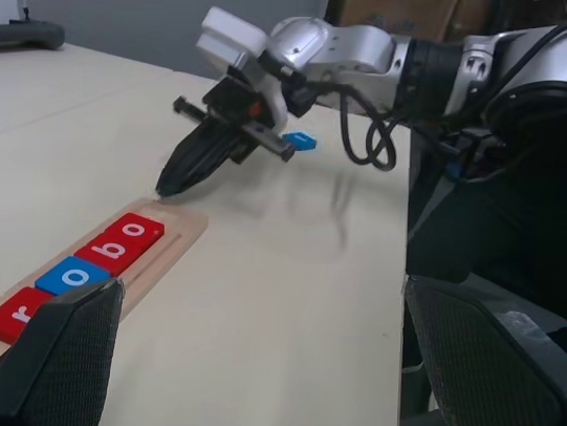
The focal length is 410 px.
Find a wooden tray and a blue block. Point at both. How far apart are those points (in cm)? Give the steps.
Wooden tray: at (183, 225), depth ≈ 29.0 cm
Blue block: at (74, 272), depth ≈ 21.6 cm
Gap across the image ≈ 5.8 cm
Depth gap = 29.0 - 21.6 = 7.4 cm
Distance = √(gap across the image² + depth gap²) = √(5.8² + 7.4²) = 9.4 cm
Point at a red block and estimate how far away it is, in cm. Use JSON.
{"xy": [4, 324], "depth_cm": 17.8}
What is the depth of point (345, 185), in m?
0.382
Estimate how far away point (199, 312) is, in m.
0.224
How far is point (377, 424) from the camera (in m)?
0.181
